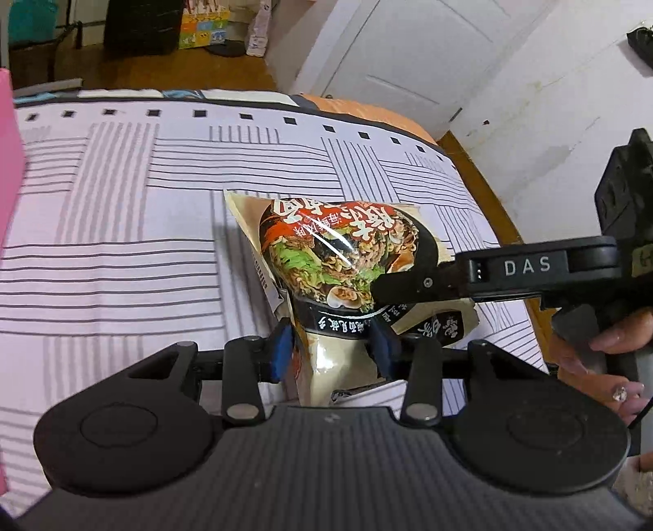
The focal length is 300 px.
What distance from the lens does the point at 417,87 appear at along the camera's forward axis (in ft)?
4.15

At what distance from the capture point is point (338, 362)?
13.2cm

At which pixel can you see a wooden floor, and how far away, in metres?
[163, 61], 0.998 metres

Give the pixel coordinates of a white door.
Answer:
[408,49]

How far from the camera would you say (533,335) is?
1.124ft

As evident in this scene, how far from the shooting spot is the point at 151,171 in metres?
0.23

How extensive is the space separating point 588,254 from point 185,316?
0.22 metres

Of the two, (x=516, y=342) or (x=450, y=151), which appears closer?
(x=516, y=342)

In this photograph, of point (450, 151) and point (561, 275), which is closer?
point (561, 275)

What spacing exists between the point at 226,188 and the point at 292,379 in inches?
6.59

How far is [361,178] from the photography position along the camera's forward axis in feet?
1.11

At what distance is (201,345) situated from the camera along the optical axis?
177 mm

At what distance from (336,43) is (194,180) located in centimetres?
104.1

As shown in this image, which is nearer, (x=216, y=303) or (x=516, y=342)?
(x=216, y=303)

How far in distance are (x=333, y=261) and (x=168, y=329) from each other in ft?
0.38

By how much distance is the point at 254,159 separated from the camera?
284 millimetres

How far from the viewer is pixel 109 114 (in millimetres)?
239

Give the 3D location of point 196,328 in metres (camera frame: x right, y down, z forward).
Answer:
(-0.086, 0.050, 0.181)

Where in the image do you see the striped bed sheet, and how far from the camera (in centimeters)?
(123, 229), 19.0 centimeters

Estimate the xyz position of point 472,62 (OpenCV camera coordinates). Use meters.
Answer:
(0.704, -0.933, 1.167)
